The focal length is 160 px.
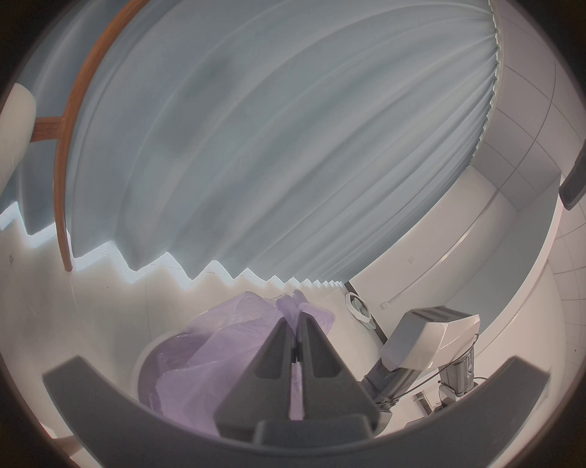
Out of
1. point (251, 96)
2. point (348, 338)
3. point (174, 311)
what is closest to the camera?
point (251, 96)

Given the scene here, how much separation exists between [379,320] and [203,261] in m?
2.384

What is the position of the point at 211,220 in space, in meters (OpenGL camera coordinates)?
(-0.268, 0.046, -0.479)

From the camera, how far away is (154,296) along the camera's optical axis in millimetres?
414

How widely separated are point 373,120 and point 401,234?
182.9 centimetres

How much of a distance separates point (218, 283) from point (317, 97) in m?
0.797

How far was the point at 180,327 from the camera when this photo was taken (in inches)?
16.37

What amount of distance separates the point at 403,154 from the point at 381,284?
6.317ft

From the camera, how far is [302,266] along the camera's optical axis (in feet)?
3.194

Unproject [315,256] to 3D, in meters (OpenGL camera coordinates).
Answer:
(0.135, -0.129, -0.950)

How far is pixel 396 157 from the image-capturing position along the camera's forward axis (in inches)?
23.45

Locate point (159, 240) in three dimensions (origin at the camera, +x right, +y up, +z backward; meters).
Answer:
(-0.392, -0.016, -0.378)

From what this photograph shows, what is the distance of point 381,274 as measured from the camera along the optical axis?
2.043m

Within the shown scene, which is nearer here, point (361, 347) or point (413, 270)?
point (361, 347)

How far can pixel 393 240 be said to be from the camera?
1.839 metres

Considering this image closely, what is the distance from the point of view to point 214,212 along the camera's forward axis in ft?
1.511

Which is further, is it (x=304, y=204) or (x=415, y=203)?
(x=415, y=203)

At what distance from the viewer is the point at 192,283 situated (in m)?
0.578

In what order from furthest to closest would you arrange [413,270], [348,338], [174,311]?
[413,270] > [348,338] > [174,311]

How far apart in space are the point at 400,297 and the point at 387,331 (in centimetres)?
53.0

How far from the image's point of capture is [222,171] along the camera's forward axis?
360 millimetres

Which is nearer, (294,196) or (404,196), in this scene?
(294,196)

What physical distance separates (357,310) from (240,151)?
1941 millimetres
